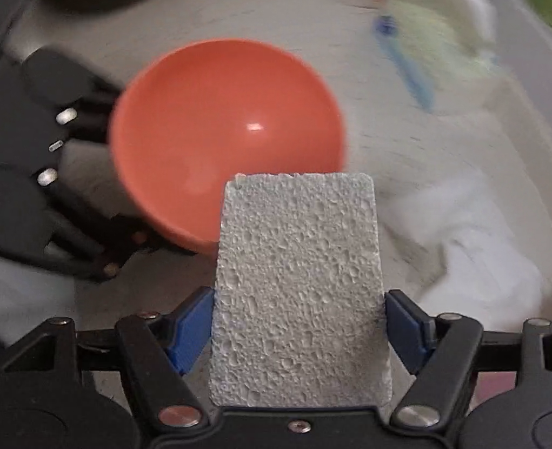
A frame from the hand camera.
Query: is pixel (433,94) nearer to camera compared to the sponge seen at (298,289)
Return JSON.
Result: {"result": false}
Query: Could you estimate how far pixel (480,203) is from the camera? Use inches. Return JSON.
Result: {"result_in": 13.0}
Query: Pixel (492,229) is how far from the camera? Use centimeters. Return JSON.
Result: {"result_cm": 32.1}
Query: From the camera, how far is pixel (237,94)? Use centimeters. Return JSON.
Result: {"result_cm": 25.6}
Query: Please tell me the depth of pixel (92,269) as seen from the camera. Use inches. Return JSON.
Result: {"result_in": 7.6}
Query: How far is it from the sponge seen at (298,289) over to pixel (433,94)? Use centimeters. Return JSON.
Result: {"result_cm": 28.7}
